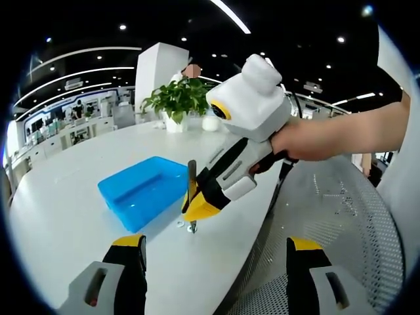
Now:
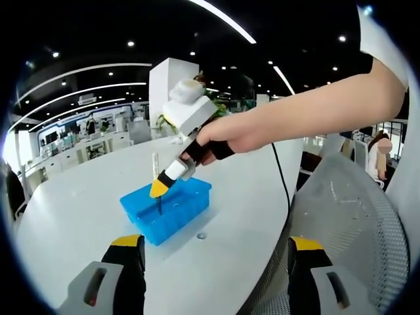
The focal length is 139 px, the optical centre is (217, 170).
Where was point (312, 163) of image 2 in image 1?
hidden
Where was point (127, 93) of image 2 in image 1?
[114, 77]
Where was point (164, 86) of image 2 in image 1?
[151, 71]
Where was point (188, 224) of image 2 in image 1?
[167, 210]
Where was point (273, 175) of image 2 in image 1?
hidden
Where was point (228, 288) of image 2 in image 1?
[208, 279]
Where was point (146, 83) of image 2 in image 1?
[134, 68]
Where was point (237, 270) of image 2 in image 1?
[218, 260]
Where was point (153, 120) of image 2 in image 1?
[138, 105]
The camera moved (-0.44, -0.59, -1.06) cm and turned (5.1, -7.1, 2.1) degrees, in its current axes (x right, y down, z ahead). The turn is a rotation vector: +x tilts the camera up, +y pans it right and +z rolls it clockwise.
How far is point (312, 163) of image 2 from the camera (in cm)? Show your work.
Same point in image 1: hidden, so can't triangulate
Depth by eye ≈ 93.8 cm
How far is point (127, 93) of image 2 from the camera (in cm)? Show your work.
Same point in image 1: (114, 77)
Lens distortion: too large to triangulate
Depth by eye ≈ 367.0 cm
